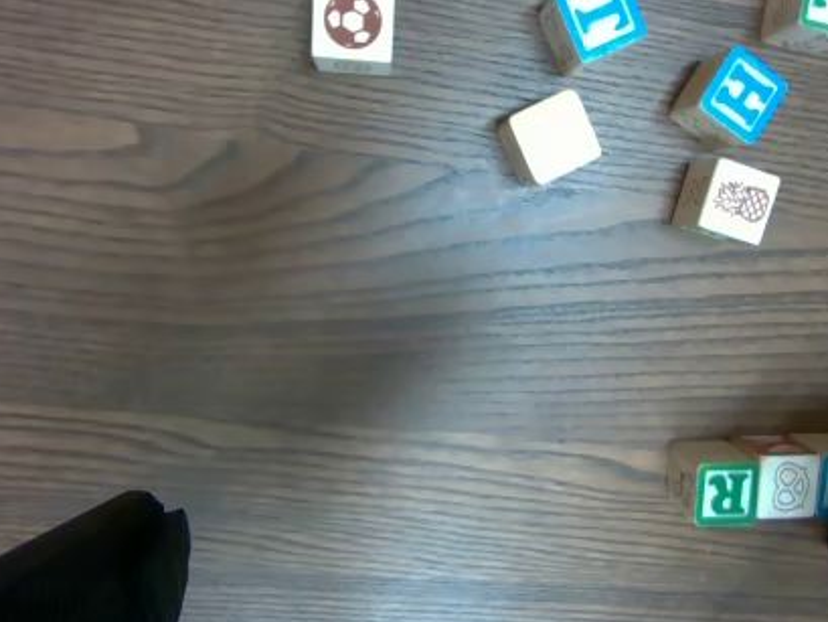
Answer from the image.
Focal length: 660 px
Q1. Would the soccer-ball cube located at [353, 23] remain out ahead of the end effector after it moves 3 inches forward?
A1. yes

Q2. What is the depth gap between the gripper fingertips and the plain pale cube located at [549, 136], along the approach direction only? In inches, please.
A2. roughly 7.7 inches

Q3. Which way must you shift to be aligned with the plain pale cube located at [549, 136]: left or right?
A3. right

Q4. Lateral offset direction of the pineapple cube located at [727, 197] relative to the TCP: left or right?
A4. right

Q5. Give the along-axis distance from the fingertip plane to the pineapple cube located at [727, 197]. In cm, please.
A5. roughly 19.9 centimetres

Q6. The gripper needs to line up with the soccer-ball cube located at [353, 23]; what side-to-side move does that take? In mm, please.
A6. left by 51 millimetres

